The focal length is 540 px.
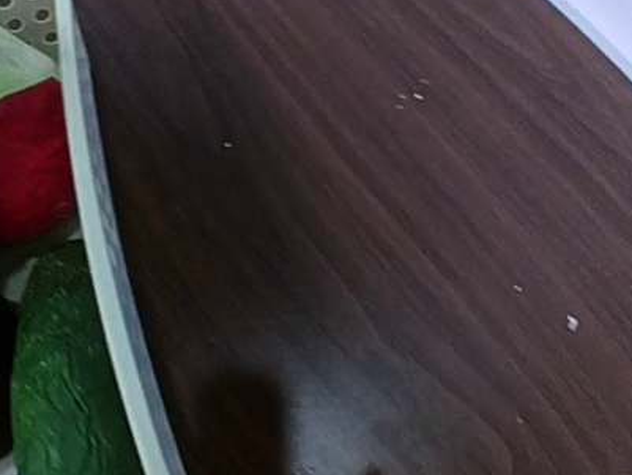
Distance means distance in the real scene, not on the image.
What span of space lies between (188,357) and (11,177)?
0.10m

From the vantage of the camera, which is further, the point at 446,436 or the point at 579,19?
the point at 579,19

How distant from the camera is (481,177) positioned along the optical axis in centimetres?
25.3

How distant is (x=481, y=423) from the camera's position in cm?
20.7

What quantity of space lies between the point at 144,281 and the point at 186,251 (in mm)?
22

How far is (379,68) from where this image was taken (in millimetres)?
273

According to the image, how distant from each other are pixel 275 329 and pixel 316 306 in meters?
0.02

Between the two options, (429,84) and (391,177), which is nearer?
(391,177)

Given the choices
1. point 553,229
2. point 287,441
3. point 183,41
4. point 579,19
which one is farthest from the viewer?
point 579,19

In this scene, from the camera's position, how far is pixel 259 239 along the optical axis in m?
0.23

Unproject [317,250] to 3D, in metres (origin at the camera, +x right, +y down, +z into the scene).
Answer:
(0.001, 0.005, 0.231)

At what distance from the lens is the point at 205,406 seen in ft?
0.66

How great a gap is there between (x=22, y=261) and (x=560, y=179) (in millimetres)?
265

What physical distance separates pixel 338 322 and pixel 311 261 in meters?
0.03

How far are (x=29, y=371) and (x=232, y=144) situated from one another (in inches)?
5.69

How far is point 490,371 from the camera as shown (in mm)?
216

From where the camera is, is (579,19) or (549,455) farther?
(579,19)

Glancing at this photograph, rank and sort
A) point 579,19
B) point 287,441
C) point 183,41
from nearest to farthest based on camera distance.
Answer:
1. point 287,441
2. point 183,41
3. point 579,19

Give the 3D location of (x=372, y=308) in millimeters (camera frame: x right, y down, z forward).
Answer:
(24, 30, 223)

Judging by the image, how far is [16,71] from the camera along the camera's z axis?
145 millimetres

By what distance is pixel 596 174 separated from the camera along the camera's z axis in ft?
0.86

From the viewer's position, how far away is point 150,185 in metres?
0.24

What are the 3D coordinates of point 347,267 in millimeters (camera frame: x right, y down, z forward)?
(14, 13, 229)
